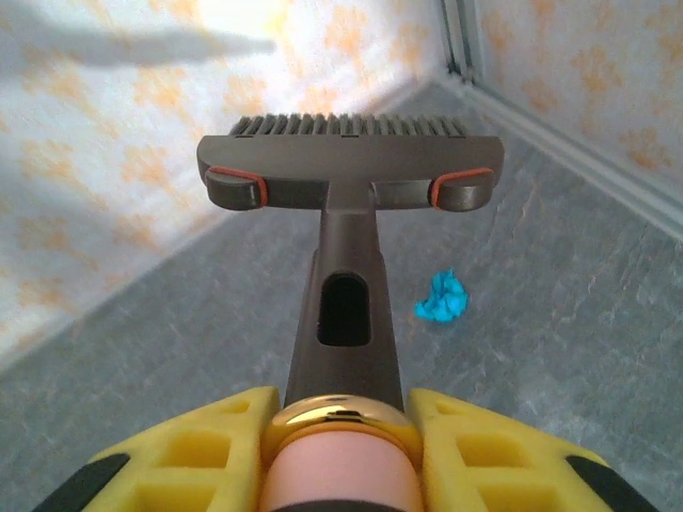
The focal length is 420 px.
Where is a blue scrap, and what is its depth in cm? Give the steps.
Position in the image: (446, 303)
Edges: (432, 320), (457, 280)
Apparent size = √((457 − 432)² + (320 − 280)²) = 47 px
Real size ≈ 4.1 cm
Distance = focal length × real size ÷ apparent size = 420 × 4.1 ÷ 47 = 36.6 cm
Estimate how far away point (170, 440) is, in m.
0.072
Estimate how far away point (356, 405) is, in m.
0.072
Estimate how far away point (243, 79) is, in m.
0.476
